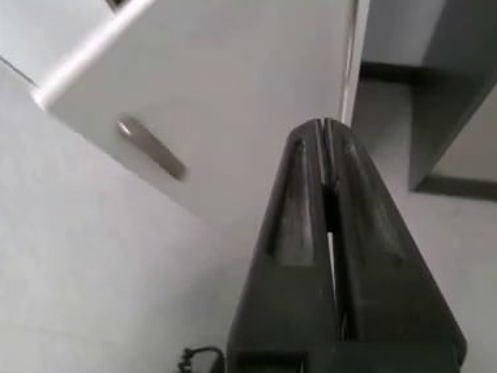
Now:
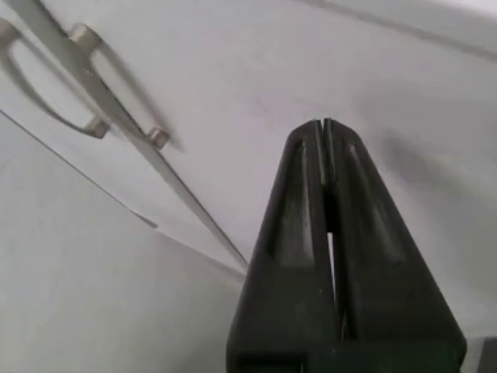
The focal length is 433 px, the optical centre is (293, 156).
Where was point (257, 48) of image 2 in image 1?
out of view
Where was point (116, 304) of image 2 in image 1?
[113, 220]
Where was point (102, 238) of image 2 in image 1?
[84, 172]
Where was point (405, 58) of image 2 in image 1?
out of view
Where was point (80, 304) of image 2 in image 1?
[81, 229]
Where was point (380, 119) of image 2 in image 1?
out of view
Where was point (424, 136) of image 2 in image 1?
out of view
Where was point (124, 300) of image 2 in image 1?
[119, 215]
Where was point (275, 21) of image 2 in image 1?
out of view
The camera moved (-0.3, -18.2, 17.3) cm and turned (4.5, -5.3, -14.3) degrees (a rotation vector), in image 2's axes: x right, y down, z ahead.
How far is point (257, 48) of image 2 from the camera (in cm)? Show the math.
Match in image 1: out of view, so can't triangulate
Depth ≈ 16.1 cm
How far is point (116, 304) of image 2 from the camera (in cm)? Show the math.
Match in image 1: (113, 220)
Lens distortion: small
Without the rotation = (113, 220) rotated by (-4.5, 5.3, 14.3) degrees = (142, 211)
Shift in y = 211 − 304 = -93 px
Pixels from centre = 211 − 156 = 55 px
Depth = (focal length × move down − pixels from centre × move ahead) ÷ shift = (433 × (-18.2) − 55 × 17.3) ÷ (-93) = (-7880.6 − 951.5) ÷ (-93) = -8832.1 ÷ (-93) = 95.0 cm
